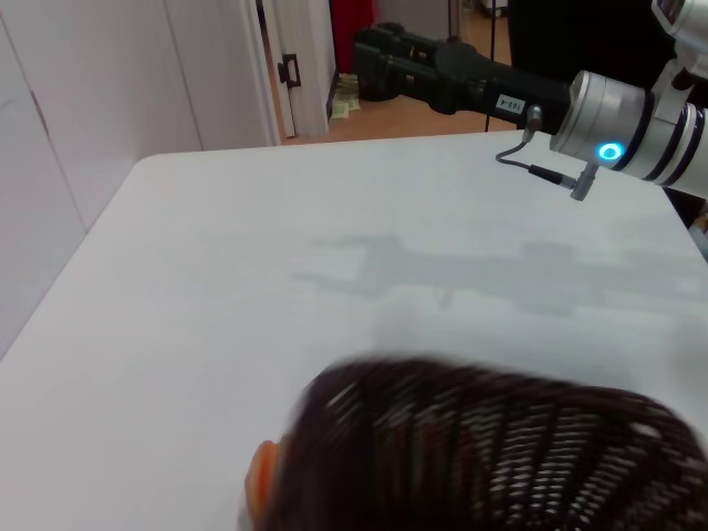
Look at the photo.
**Question:** What is the distance between the camera and the spot at pixel [599, 144]?
**Answer:** Looks like 52.7 cm.

**Question:** What's the depth of the bread near [259, 482] in this frame?
**Answer:** 47.1 cm, roughly.

**Question:** In this image, is the spot at pixel [190, 217] over 200 cm away from the camera? Yes or no?
**Answer:** No.

**Question:** i need the depth for the spot at pixel [170, 220]
**Answer:** The spot at pixel [170, 220] sits about 85.1 cm away.

**Question:** So which is further, the spot at pixel [675, 135] or the spot at pixel [272, 374]?
**Answer:** Looks like the spot at pixel [272, 374].

**Question:** What's the distance between the spot at pixel [237, 245] and the spot at pixel [162, 364]?
**Answer:** Just about 19.9 cm.

